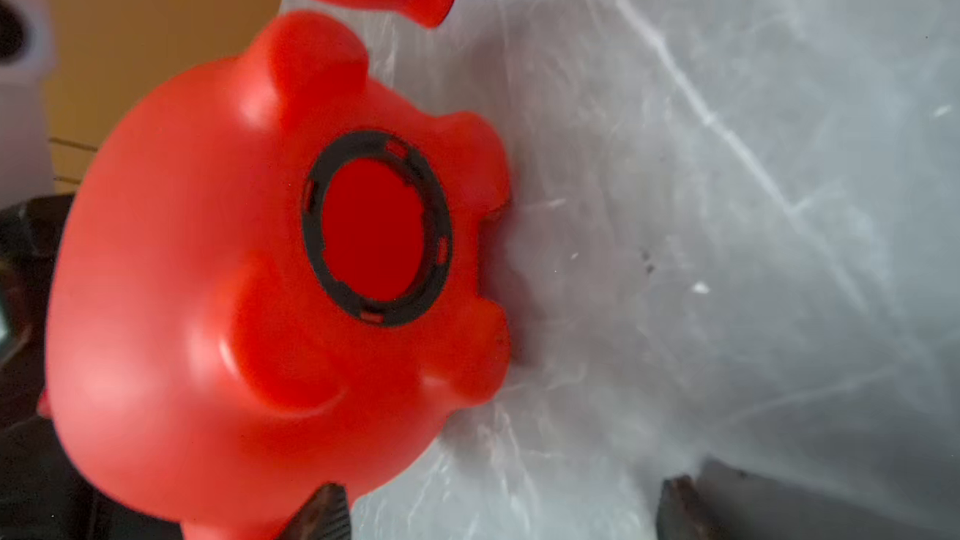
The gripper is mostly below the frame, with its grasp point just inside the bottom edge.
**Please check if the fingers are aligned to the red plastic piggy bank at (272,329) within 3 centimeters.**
no

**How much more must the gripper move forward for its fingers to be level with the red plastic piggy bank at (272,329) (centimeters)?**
1.6 centimeters

